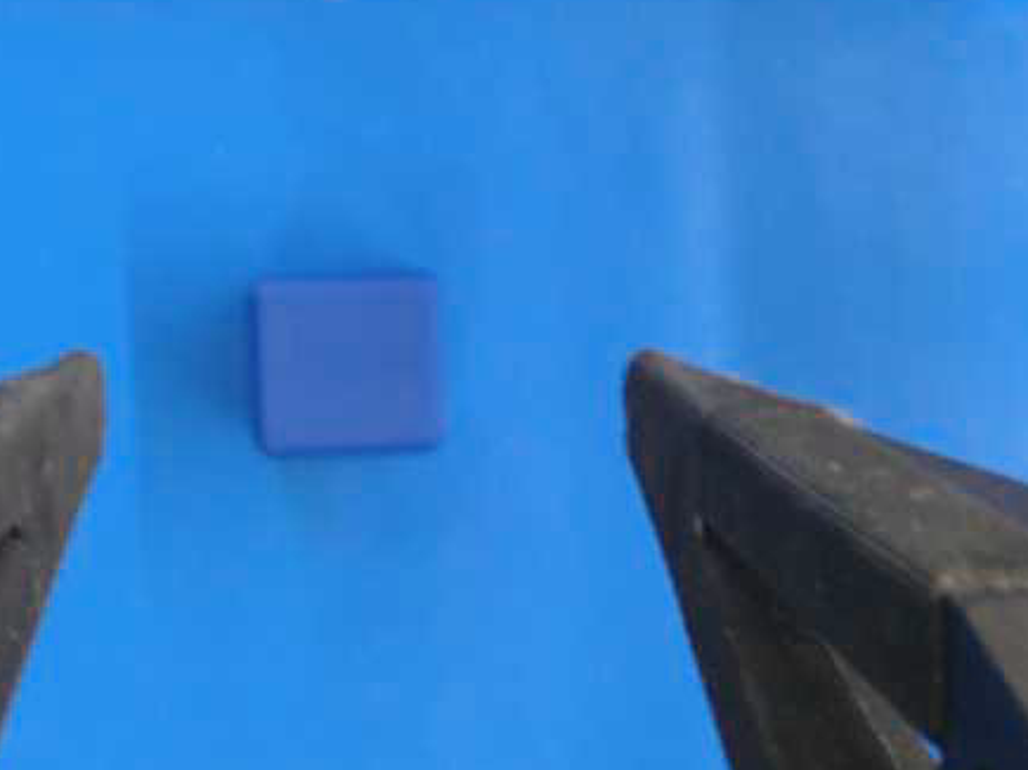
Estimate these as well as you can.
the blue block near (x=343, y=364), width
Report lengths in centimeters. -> Somewhere near 3.8cm.
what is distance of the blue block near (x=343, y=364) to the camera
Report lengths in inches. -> The camera is 12.2in from the blue block near (x=343, y=364).
